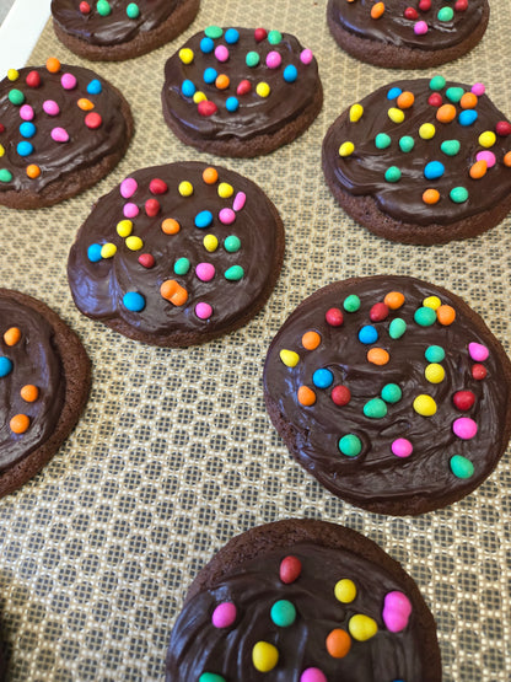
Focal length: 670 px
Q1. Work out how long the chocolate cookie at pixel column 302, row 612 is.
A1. 70 mm

